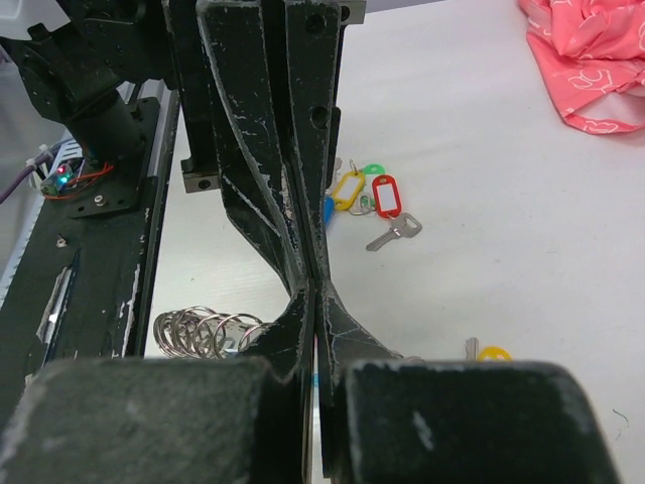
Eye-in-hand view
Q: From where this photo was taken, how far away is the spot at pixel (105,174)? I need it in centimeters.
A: Around 41.0 cm.
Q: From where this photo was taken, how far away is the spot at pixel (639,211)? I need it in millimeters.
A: Around 325 mm.
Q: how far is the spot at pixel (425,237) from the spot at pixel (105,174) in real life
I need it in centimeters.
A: Around 33.1 cm.
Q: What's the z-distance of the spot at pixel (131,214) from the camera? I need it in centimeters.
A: Around 38.2 cm.
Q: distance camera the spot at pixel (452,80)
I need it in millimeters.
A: Around 468 mm.
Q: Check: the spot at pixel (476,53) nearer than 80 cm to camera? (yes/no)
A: Yes.
